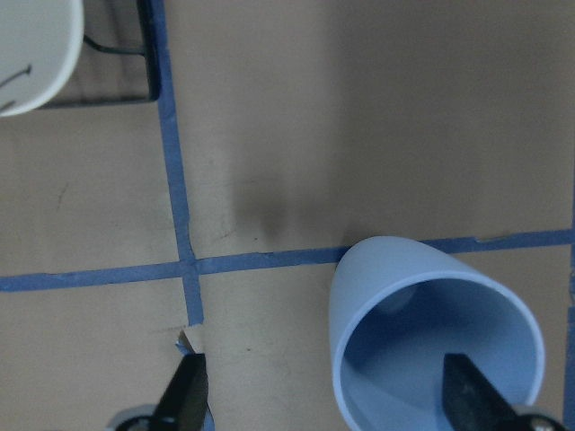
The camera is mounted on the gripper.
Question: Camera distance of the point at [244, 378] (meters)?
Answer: 0.246 m

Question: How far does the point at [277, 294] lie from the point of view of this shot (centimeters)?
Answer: 23.5 cm

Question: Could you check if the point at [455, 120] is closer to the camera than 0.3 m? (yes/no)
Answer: yes

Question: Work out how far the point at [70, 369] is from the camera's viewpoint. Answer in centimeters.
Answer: 24.1 cm

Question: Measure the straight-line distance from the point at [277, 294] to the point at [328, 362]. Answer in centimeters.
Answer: 5.3 cm

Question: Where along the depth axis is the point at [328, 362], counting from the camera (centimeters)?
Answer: 24.5 cm

